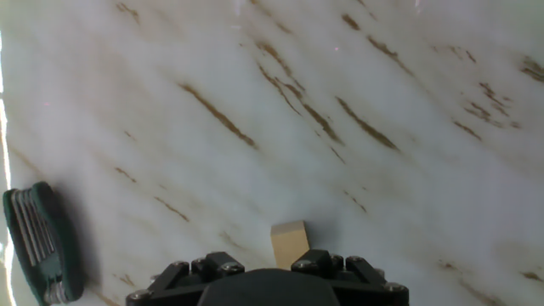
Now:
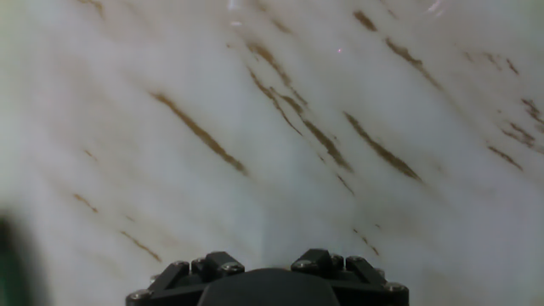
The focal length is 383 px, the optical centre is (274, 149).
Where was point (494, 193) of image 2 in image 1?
[459, 160]
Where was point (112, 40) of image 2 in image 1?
[146, 41]
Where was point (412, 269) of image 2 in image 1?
[394, 224]
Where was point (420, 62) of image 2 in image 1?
[396, 54]
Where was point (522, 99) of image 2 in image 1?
[479, 83]
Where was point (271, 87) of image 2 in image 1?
[276, 77]
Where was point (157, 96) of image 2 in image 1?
[183, 86]
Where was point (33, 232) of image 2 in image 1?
[82, 200]
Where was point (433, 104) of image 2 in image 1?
[407, 89]
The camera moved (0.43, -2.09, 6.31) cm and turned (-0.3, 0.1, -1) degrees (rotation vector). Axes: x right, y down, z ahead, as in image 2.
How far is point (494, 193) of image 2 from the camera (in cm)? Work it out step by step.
In image 1: (459, 160)
Lens distortion: small
With the camera's turn undone = (459, 160) rotated by (0.3, -0.1, 1) degrees = (458, 161)
Parallax in x = 458 − 494 = -36 px
Pixels from centre = 458 − 274 = 184 px
Depth = (focal length × move right − pixels from centre × move ahead) ÷ parallax = (383 × 0.43 − 184 × 6.31) ÷ (-36) = (164.69 − 1161.04) ÷ (-36) = -996.35 ÷ (-36) = 27.7 cm
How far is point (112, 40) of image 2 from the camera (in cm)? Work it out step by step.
In image 1: (146, 41)
Lens distortion: small
With the camera's turn undone = (146, 41) rotated by (0.3, -0.1, 1) degrees = (147, 37)
Parallax in x = 147 − 112 = 35 px
Pixels from centre = 147 − 274 = -127 px
Depth = (focal length × move right − pixels from centre × move ahead) ÷ parallax = (383 × 0.43 − (-127) × 6.31) ÷ 35 = (164.69 − (-801.37)) ÷ 35 = 966.06 ÷ 35 = 27.6 cm
